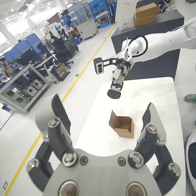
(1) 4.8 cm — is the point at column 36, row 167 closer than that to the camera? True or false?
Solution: false
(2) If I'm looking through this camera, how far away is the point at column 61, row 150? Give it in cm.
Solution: Looks like 6.7 cm.
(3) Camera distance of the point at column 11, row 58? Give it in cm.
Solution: Maybe 484.8 cm.
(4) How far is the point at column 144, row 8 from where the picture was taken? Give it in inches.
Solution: 34.6 in from the camera.
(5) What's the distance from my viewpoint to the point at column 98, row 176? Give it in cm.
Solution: Its depth is about 5.0 cm.
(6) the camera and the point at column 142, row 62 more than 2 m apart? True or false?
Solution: false
